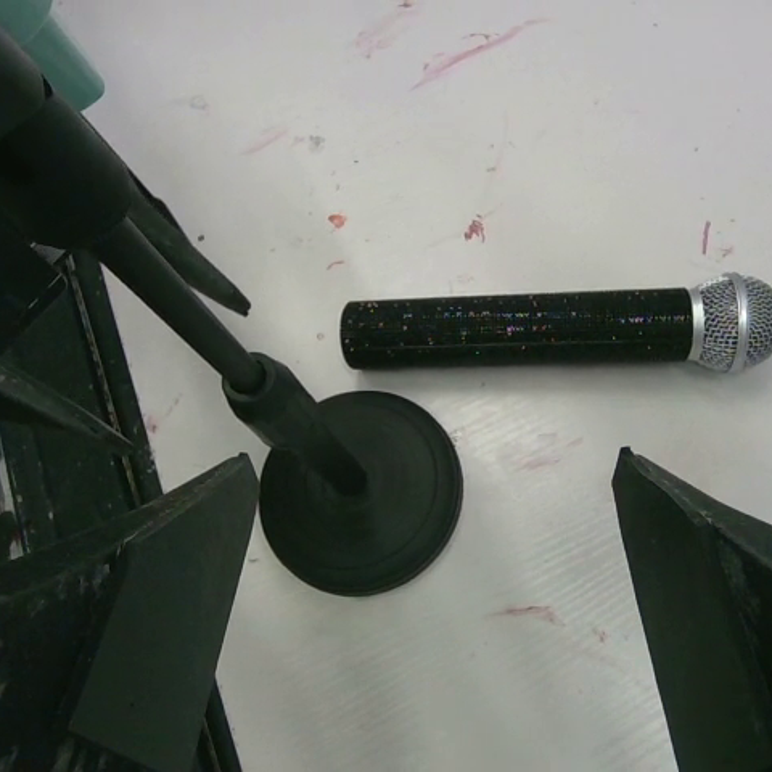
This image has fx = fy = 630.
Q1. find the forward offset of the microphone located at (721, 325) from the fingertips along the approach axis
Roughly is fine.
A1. Ignoring sideways offset, the microphone located at (721, 325) is ahead of the fingertips along the gripper's pointing direction by 14 cm.

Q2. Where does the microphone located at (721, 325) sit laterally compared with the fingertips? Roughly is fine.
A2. Compared with the fingertips, the microphone located at (721, 325) sits off to the side by 14 cm right.

